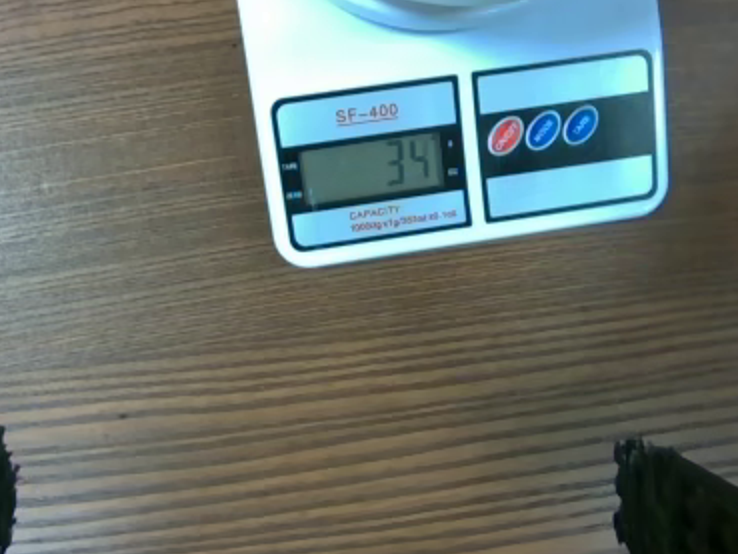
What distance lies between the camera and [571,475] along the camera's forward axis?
27.9 centimetres

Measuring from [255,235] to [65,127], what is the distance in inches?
3.28

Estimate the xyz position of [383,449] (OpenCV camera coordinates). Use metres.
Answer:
(0.005, 0.069, 0.268)

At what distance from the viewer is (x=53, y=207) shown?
0.791 ft

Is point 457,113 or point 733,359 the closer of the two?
point 457,113

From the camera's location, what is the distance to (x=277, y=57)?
22.4 centimetres

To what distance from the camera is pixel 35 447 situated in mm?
251

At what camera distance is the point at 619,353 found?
0.276 m

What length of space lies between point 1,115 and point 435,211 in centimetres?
16.8

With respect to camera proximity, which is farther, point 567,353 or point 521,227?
point 567,353

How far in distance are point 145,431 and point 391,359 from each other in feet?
0.334

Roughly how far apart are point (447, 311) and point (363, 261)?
40mm

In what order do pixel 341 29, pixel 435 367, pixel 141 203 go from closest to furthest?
pixel 341 29, pixel 141 203, pixel 435 367

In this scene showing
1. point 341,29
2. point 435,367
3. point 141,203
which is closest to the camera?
point 341,29

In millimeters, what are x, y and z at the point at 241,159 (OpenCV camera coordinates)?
(-50, -46, 248)

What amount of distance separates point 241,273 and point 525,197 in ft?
0.369

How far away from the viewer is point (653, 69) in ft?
0.792

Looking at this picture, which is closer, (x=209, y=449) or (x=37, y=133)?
(x=37, y=133)

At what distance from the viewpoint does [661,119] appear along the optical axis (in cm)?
24.6

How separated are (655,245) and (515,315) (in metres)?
0.065

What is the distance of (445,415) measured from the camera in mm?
270

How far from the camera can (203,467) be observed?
0.852 ft

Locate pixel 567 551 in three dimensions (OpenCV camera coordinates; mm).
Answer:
(83, 115, 283)
